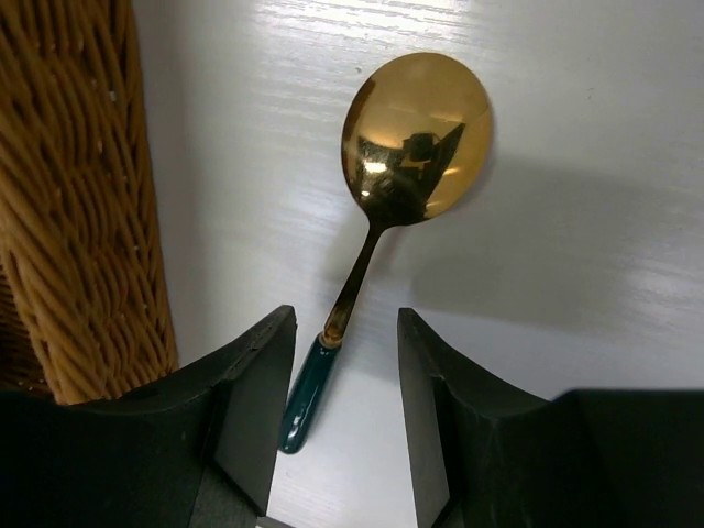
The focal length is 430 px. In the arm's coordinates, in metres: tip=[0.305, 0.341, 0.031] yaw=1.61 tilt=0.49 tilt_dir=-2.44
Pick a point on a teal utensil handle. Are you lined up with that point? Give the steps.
Teal utensil handle: at (306, 395)
Going straight down, the gripper lands at: (347, 312)
Offset right in the picture ≈ -0.020 m
Offset up in the picture ≈ -0.047 m
Picture right, in the arm's axes = (cos(yaw), sin(yaw)) = (cos(1.61), sin(1.61)) = (-0.039, 0.999)
Picture up, in the arm's axes = (-sin(yaw), cos(yaw)) = (-0.999, -0.039)
Move = offset right × picture right + offset up × picture up = -0.020 × (-0.039, 0.999) + (-0.047) × (-0.999, -0.039) = (0.048, -0.018) m
Target = tip + move = (0.305, 0.341) + (0.048, -0.018) = (0.353, 0.323) m
Length of the move = √(0.048² + (-0.018)²) = 0.051 m
Lined up (within 0.02 m)? 0.051 ≥ 0.02, so no
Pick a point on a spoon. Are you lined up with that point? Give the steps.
Spoon: at (416, 131)
Going straight down, the gripper lands at: (347, 312)
Offset right in the picture ≈ 0.020 m
Offset up in the picture ≈ 0.063 m
Picture right, in the arm's axes = (cos(yaw), sin(yaw)) = (cos(1.61), sin(1.61)) = (-0.039, 0.999)
Picture up, in the arm's axes = (-sin(yaw), cos(yaw)) = (-0.999, -0.039)
Move = offset right × picture right + offset up × picture up = 0.020 × (-0.039, 0.999) + 0.063 × (-0.999, -0.039) = (-0.064, 0.018) m
Target = tip + move = (0.305, 0.341) + (-0.064, 0.018) = (0.241, 0.359) m
Length of the move = √((-0.064)² + 0.018²) = 0.066 m
Lined up (within 0.02 m)? 0.066 ≥ 0.02, so no
